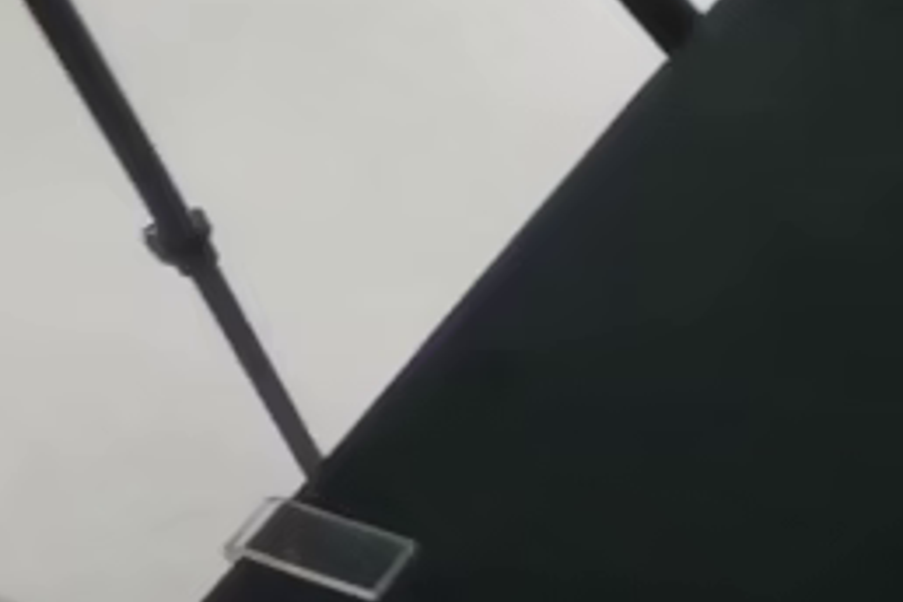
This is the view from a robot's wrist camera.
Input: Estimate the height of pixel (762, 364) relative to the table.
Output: 0.0 cm
